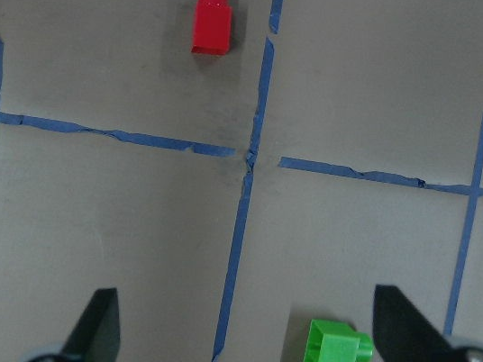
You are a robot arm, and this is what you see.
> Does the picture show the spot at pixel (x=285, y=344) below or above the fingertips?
Below.
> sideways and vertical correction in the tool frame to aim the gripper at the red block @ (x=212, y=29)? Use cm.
Left 1.3 cm, up 13.5 cm.
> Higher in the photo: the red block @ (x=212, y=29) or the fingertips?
The red block @ (x=212, y=29).
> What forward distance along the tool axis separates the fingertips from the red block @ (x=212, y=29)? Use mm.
214 mm.
